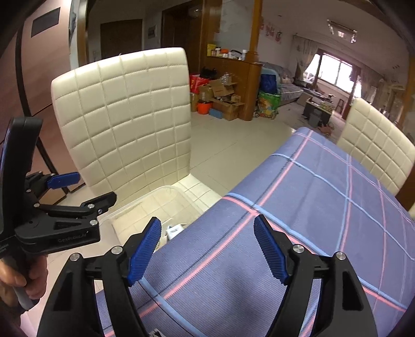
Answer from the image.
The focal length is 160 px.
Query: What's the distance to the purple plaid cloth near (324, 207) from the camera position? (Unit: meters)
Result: 0.218m
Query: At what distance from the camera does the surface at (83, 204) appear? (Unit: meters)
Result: 0.119m
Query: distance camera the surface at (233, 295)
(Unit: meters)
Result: 0.132m
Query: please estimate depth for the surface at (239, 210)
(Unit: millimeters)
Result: 212mm
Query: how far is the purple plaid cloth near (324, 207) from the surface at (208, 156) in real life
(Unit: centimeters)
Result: 135.4cm
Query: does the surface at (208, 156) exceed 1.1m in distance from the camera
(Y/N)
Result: Y
